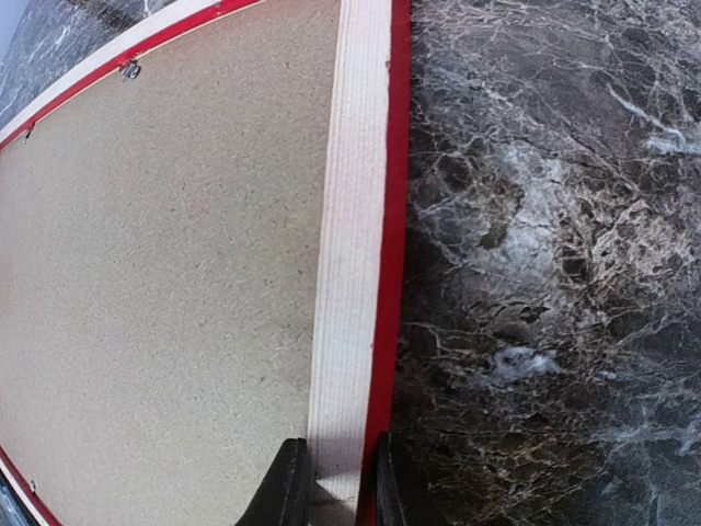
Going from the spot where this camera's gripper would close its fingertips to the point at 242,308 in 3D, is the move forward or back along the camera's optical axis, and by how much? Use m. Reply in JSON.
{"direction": "forward", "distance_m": 0.020}

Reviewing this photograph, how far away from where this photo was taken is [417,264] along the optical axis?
100 mm

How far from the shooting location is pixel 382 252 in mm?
85

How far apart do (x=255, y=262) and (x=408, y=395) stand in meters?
0.06

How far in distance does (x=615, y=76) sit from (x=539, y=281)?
0.212 feet

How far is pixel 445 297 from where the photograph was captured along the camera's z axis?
0.10 meters

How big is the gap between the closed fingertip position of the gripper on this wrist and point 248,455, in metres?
0.04

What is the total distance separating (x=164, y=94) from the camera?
13.5cm

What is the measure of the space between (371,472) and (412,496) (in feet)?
0.07

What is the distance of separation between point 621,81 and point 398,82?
66mm

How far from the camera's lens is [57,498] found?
0.17m

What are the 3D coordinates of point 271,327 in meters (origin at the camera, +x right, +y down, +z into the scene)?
(-0.021, 0.019, 0.110)

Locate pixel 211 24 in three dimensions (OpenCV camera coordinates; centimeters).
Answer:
(-5.4, -10.1, 13.0)

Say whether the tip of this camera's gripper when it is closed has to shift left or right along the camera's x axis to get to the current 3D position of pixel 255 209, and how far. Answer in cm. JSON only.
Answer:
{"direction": "left", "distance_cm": 2.7}

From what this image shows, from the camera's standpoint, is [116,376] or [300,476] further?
[116,376]

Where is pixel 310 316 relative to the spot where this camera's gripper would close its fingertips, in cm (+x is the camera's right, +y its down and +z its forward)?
(-0.9, -3.7, 1.2)

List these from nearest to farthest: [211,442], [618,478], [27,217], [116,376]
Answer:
[618,478] → [211,442] → [116,376] → [27,217]

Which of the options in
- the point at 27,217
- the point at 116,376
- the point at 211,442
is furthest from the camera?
the point at 27,217

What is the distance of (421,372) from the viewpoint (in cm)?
9.7

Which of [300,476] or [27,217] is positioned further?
[27,217]

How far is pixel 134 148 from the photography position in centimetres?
14.0

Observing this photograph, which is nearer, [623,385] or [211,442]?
[623,385]

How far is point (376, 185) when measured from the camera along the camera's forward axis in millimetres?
84

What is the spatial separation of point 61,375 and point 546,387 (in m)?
0.22

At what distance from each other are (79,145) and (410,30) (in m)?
0.17

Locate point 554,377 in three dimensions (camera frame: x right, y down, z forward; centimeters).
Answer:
(5.5, 2.9, 8.2)

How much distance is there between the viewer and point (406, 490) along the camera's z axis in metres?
0.07
